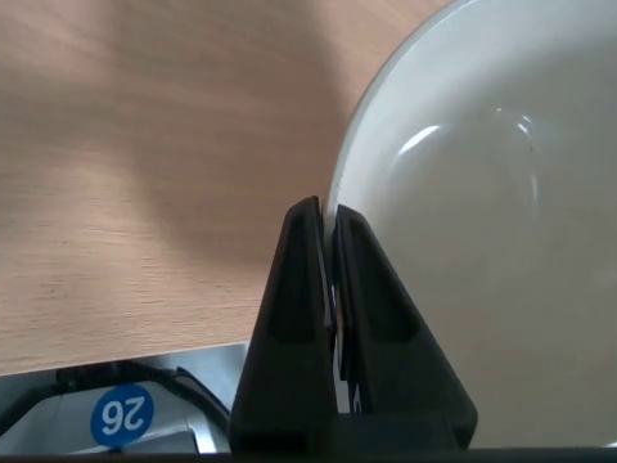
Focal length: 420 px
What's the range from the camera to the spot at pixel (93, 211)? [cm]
12.5
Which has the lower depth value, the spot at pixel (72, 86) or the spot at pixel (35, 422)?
spot at pixel (72, 86)
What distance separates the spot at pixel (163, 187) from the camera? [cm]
14.1
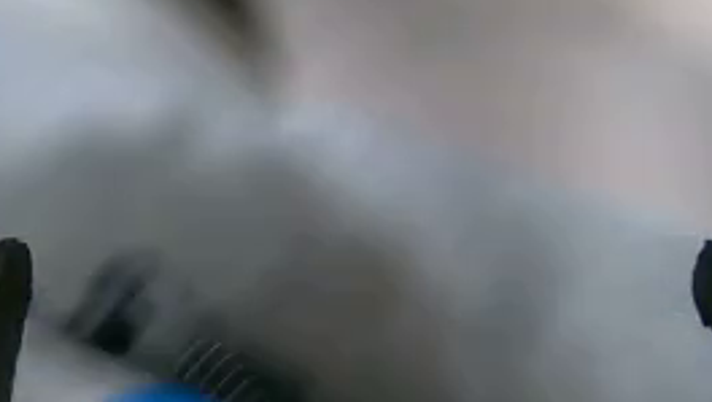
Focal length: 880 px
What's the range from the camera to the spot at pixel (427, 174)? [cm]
65.4
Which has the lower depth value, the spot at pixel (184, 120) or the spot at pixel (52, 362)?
spot at pixel (52, 362)
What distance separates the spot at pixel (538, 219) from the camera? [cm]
64.0
